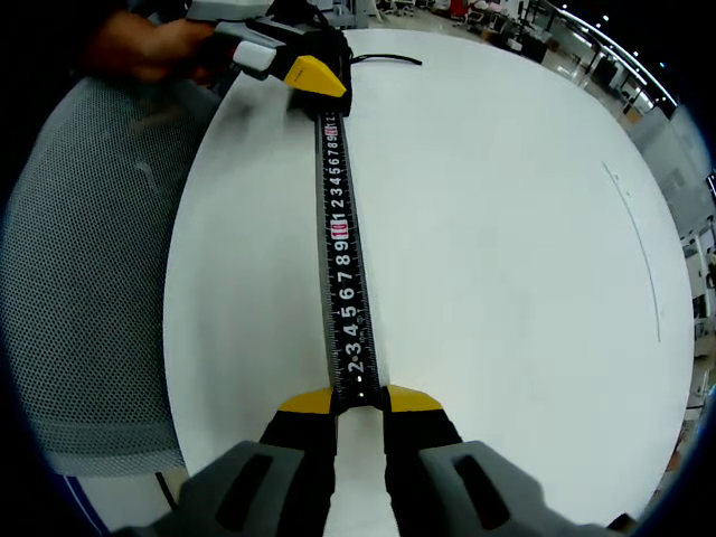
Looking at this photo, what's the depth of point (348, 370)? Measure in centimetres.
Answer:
11.5
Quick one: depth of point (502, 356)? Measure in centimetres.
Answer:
13.1
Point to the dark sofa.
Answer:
not found
